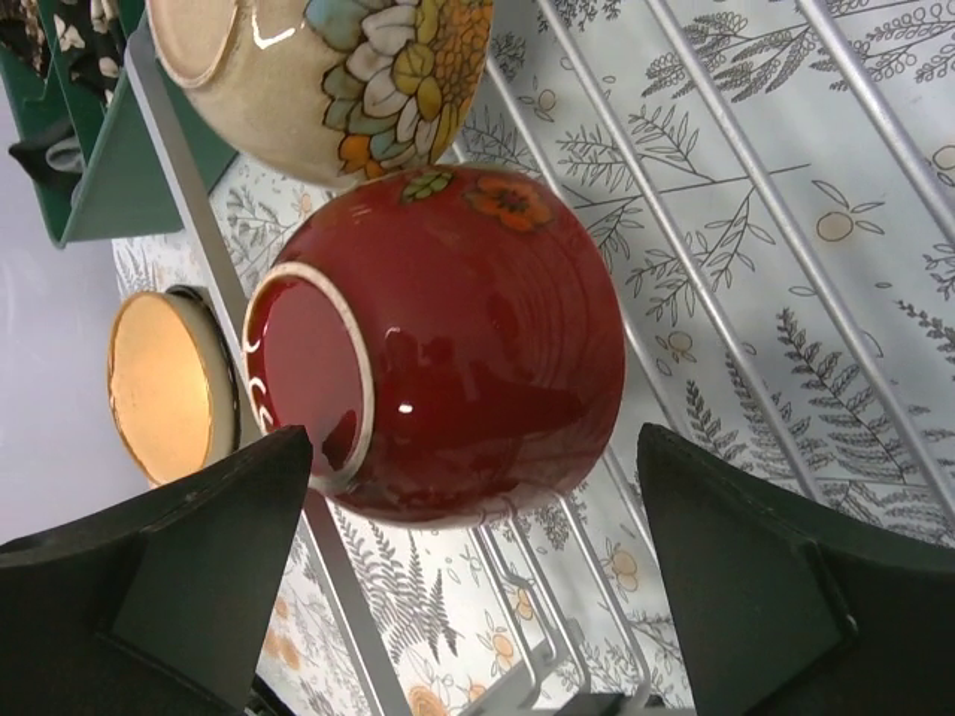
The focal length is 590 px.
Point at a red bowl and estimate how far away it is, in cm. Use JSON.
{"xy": [433, 324], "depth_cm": 13.2}
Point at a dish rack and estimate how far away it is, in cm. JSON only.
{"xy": [561, 642], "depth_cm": 25.5}
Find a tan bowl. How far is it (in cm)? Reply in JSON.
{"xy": [170, 379], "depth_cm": 31.3}
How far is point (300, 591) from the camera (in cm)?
42.8
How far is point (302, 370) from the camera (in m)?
0.15
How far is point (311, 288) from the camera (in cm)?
14.1
